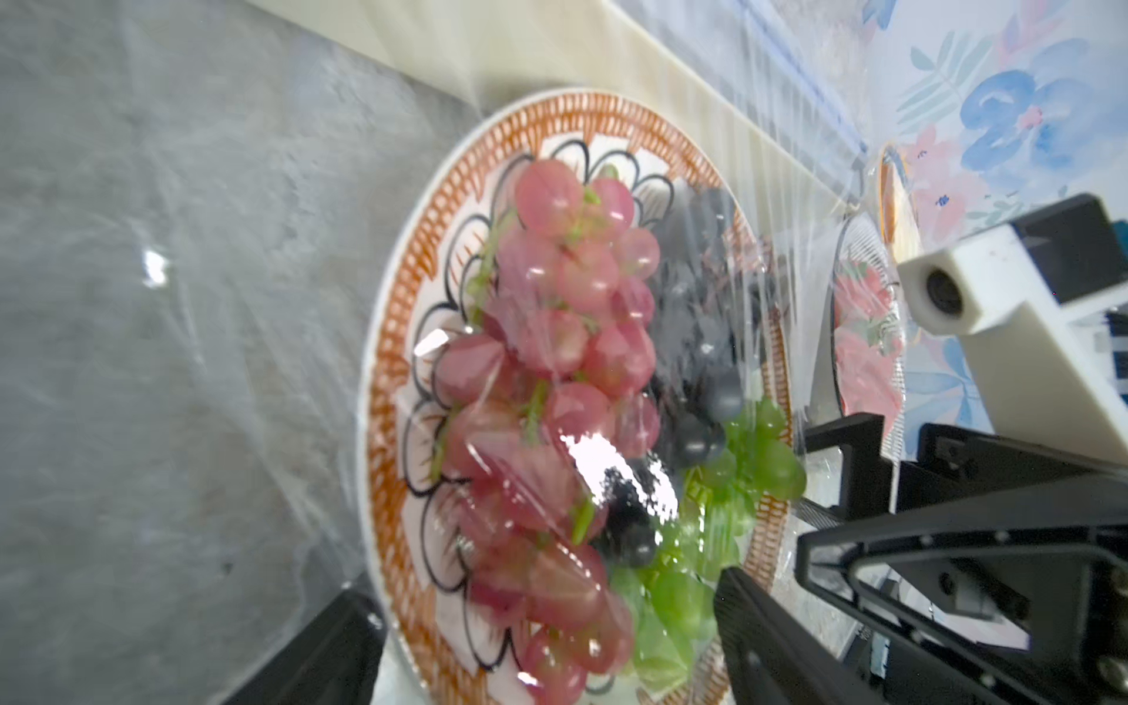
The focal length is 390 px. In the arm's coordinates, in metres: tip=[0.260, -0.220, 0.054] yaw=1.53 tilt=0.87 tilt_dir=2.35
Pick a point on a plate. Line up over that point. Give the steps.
Plate: at (589, 128)
Going straight down, the gripper lands at: (556, 581)
Gap right in the picture ≈ 0.015 m
Gap up in the picture ≈ 0.119 m
Picture right, in the arm's axes = (cos(yaw), sin(yaw)) = (cos(1.53), sin(1.53)) = (0.041, 0.999)
Picture up, in the arm's axes = (-sin(yaw), cos(yaw)) = (-0.999, 0.041)
Move = gap right × picture right + gap up × picture up = 0.015 × (0.041, 0.999) + 0.119 × (-0.999, 0.041) = (-0.118, 0.020) m
Target = tip + move = (0.260, -0.220) + (-0.118, 0.020) = (0.142, -0.200) m
Length of the move = √((-0.118)² + 0.020²) = 0.120 m
Already lined up (within 0.02 m)? 0.120 ≥ 0.02, so no
